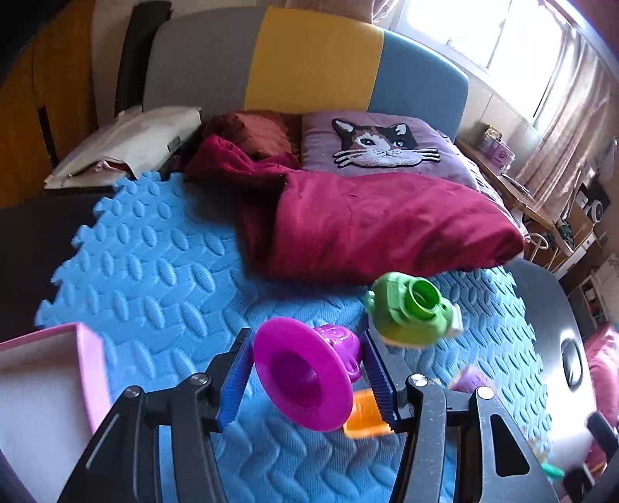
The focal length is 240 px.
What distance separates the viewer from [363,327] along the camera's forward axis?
17.0 centimetres

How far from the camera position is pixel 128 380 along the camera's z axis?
108 millimetres

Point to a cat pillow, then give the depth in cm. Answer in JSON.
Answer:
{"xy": [382, 147], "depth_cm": 47.9}

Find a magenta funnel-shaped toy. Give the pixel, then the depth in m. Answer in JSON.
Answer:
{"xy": [305, 375], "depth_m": 0.096}

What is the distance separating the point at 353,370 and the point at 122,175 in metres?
0.407

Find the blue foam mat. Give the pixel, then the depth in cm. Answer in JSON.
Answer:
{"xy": [154, 271], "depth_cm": 15.9}

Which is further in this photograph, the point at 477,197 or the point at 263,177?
the point at 477,197

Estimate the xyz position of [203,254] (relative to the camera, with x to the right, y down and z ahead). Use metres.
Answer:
(-0.084, -0.013, 0.179)

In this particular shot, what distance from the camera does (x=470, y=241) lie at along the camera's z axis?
19.1 centimetres

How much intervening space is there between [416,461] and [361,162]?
19.90 inches

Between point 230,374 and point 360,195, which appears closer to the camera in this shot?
point 230,374

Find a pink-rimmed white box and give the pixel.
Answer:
(42, 394)

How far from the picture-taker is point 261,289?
17.2 centimetres

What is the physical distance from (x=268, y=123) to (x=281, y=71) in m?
0.296

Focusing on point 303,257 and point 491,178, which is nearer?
point 303,257

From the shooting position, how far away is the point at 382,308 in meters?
0.149

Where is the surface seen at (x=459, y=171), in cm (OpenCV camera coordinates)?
(32.1, -20.9, 39.9)

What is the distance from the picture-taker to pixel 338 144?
495 millimetres

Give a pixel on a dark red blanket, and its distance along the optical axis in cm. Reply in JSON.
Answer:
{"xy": [368, 224], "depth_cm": 19.0}

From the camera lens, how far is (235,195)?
0.724 ft

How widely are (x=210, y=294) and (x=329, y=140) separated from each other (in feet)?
1.608

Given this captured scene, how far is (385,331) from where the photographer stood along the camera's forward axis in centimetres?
14.7
